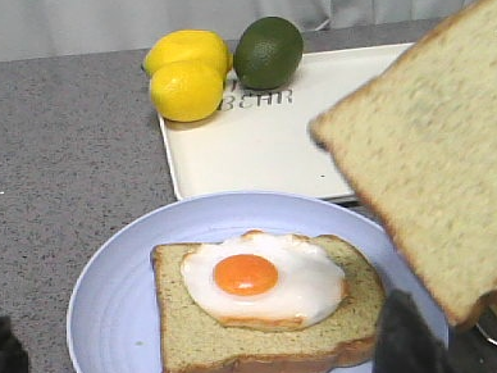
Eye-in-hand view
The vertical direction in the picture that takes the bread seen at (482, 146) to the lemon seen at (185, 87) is up.
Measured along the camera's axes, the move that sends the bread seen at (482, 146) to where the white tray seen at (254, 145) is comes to 7.2 centimeters to the left, 4.2 centimeters up and 31.9 centimeters forward.
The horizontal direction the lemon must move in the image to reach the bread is right.
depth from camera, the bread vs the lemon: closer
